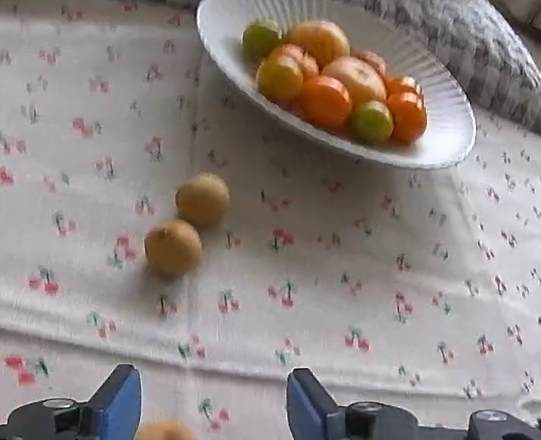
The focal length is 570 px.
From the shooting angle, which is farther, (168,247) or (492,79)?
(492,79)

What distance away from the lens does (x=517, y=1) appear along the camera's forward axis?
216.4cm

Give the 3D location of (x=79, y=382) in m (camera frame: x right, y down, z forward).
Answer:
(-0.075, 0.065, 0.210)

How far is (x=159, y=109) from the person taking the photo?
0.345 m

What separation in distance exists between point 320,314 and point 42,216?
0.476 ft

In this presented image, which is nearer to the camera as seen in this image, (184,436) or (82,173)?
(184,436)

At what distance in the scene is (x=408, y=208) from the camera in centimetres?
36.5

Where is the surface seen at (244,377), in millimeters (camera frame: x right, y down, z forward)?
(-11, 68, 239)

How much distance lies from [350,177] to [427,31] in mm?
211

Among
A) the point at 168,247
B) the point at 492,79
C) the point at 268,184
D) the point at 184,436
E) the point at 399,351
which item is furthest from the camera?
the point at 492,79

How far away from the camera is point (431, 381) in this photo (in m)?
0.275

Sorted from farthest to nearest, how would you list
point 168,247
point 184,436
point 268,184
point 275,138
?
point 275,138 > point 268,184 > point 168,247 > point 184,436

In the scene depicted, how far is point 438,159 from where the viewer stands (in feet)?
1.129

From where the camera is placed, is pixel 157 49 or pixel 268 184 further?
pixel 157 49

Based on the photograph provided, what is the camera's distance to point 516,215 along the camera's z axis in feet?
1.389

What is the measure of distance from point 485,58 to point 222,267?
372 millimetres

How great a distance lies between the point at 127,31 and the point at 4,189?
0.177 metres

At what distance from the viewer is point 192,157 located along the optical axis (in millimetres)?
324

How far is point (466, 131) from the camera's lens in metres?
0.383

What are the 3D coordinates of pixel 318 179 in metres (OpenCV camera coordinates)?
(0.030, -0.025, 0.351)

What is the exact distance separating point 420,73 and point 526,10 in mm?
2142

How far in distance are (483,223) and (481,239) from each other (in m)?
0.023

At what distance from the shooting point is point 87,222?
26.6 cm
